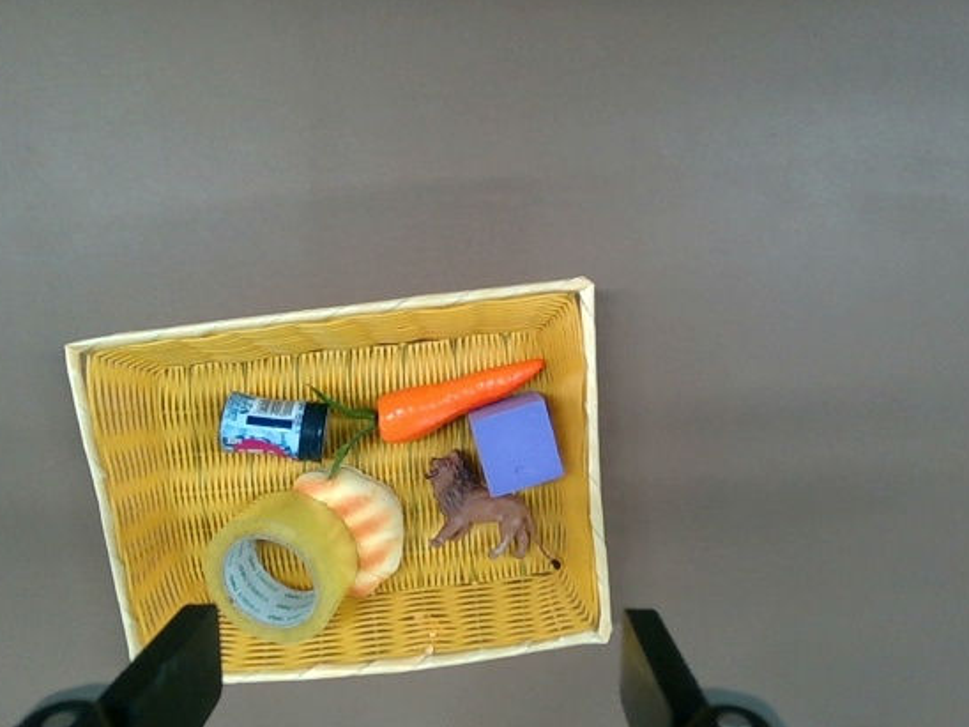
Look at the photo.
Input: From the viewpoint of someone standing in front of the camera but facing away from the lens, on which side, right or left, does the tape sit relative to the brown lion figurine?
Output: left
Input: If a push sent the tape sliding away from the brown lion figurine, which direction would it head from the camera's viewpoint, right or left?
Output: left
